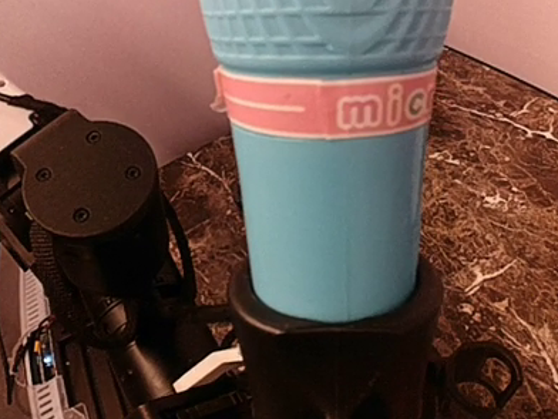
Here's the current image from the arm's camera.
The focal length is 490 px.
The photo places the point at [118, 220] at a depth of 17.5 centimetres.
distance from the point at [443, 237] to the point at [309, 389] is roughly 47.1 centimetres
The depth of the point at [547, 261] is 45.8 centimetres.
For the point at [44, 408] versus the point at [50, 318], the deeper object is the point at [50, 318].
